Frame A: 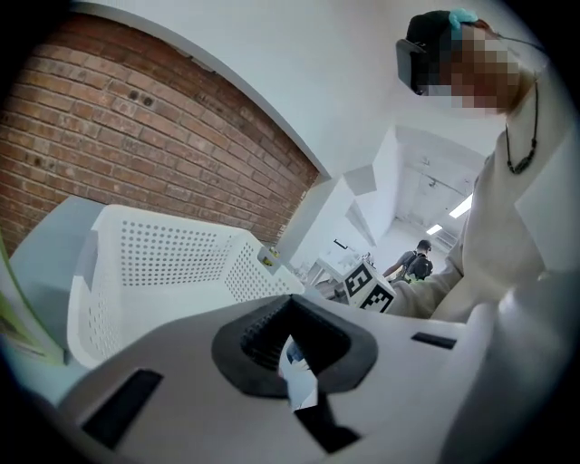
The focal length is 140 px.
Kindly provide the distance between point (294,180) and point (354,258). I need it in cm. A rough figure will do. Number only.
174
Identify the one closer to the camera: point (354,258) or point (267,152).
point (267,152)
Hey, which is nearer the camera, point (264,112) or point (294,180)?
point (264,112)
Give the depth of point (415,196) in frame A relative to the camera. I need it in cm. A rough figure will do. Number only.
302
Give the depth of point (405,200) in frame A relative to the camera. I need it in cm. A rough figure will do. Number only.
355
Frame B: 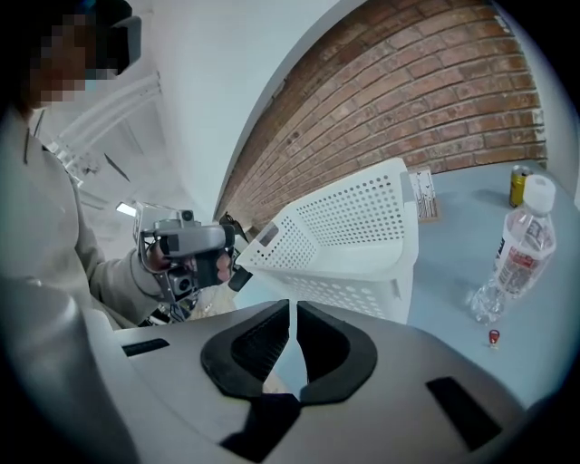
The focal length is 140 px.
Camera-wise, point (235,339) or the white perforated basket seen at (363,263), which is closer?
point (235,339)
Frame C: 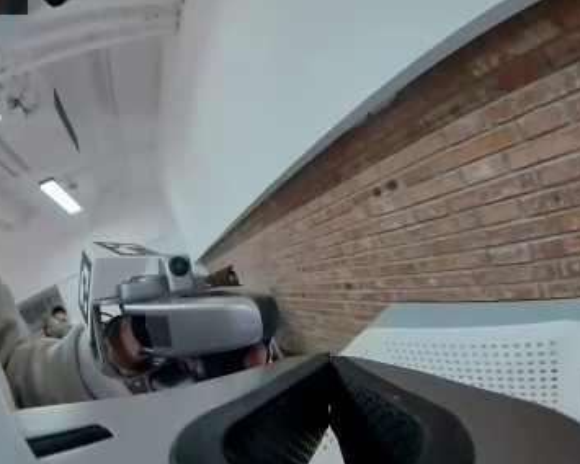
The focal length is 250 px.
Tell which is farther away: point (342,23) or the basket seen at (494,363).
point (342,23)
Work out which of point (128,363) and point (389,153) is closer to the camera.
point (128,363)
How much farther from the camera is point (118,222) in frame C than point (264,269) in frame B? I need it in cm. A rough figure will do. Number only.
368
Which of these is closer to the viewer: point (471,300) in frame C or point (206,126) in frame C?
point (471,300) in frame C
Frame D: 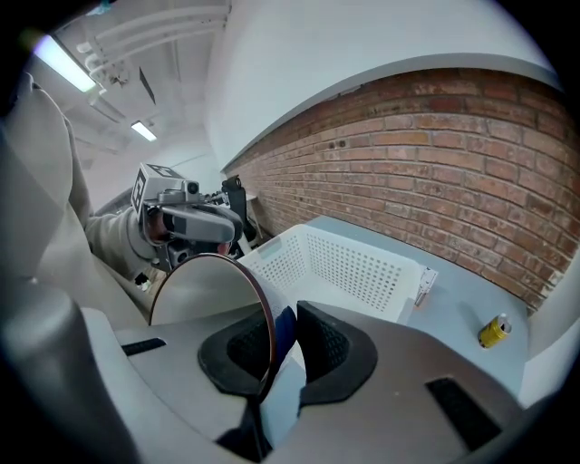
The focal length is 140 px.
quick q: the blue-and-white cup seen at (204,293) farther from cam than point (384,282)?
No
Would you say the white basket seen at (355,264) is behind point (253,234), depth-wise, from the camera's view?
No
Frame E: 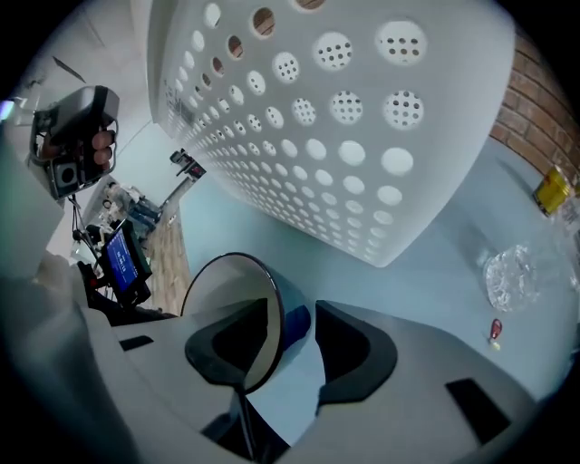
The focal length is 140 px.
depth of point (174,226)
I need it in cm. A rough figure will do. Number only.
196
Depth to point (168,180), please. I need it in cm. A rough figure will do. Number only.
257
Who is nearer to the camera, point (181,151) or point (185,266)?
point (185,266)
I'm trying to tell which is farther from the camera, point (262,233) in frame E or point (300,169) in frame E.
point (262,233) in frame E
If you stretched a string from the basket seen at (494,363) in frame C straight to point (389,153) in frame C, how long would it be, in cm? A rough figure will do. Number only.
65
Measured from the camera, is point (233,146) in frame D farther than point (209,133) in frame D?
No
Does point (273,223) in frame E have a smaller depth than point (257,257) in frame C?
Yes
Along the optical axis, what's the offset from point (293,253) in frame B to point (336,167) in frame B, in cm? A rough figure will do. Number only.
24
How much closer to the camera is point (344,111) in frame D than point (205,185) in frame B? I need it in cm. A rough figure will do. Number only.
142
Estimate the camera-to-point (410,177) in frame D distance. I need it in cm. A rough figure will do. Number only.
41
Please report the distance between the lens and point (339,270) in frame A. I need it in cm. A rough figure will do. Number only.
149
